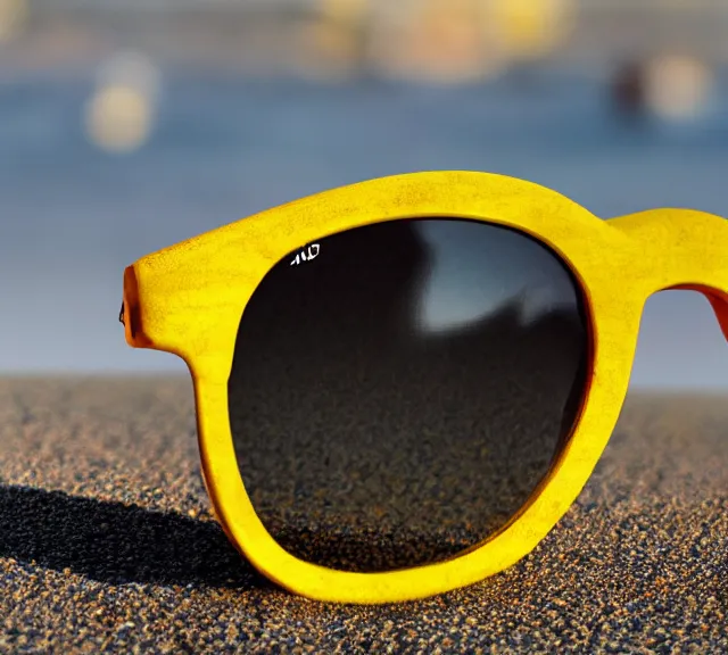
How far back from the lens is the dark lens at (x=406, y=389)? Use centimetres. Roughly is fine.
20
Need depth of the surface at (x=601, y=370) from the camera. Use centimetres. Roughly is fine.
20
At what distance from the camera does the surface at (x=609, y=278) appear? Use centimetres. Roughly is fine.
20
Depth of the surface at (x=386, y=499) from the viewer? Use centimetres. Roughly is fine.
20
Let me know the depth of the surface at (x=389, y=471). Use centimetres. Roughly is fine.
20
